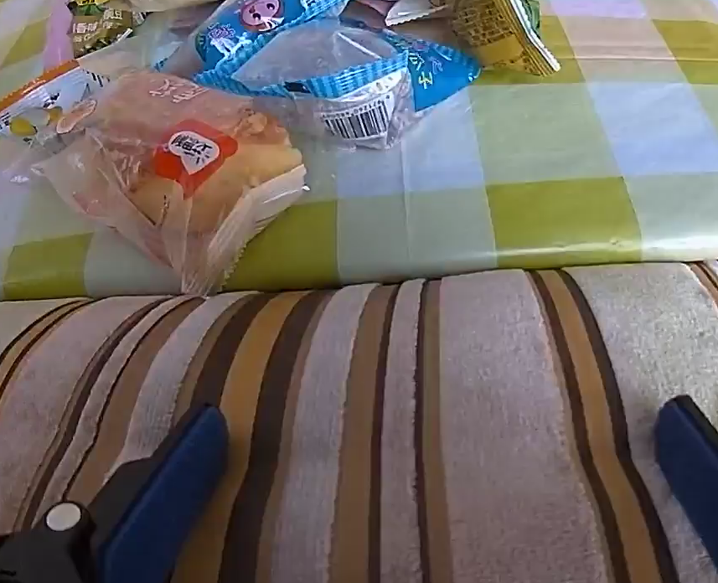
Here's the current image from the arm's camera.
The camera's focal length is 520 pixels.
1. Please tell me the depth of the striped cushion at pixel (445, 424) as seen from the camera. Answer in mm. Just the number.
109
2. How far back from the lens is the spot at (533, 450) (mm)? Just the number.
101
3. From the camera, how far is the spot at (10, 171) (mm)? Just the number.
241
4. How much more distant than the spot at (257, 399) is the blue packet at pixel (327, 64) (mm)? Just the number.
48
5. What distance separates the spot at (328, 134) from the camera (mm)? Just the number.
189
